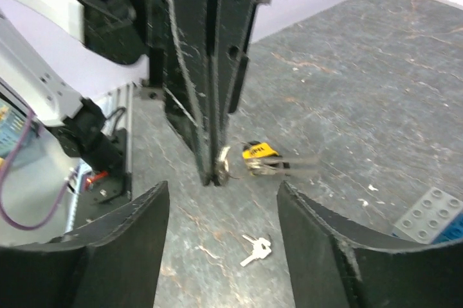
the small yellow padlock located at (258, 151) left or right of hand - Right.
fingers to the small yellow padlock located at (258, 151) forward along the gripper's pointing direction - 7.6in.
